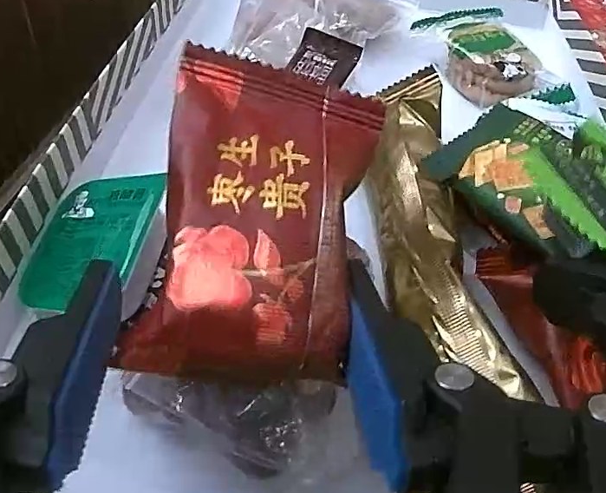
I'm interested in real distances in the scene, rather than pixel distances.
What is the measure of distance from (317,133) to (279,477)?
0.296ft

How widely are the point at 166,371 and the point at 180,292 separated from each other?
1.7 centimetres

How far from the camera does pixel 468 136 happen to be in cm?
18.1

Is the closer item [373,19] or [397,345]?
[397,345]

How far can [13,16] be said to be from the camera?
0.372 meters

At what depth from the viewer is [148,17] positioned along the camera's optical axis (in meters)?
0.208

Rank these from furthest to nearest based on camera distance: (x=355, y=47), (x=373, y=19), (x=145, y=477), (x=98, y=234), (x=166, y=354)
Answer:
(x=373, y=19) > (x=355, y=47) > (x=98, y=234) > (x=145, y=477) > (x=166, y=354)

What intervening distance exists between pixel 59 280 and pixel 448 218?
11.9cm

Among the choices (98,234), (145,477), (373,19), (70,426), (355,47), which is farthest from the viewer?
(373,19)

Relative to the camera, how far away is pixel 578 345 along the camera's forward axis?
0.454 ft

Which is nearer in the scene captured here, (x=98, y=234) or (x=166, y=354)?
(x=166, y=354)

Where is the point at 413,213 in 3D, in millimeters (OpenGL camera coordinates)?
(34, 9, -160)

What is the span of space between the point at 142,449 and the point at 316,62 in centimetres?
15.1

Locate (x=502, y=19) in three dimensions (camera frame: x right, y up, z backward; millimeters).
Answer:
(126, 130, -288)

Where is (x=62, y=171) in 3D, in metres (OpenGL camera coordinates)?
(-0.079, 0.023, -0.161)

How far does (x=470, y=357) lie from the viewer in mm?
129

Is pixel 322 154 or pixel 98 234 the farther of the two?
pixel 98 234

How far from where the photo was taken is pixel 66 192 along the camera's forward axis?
0.166 meters

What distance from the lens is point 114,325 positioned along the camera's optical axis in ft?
0.338

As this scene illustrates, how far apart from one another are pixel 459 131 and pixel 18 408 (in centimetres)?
20.6

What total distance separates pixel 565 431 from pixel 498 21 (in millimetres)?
240

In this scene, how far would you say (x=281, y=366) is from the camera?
9.9 cm

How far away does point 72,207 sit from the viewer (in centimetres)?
16.3
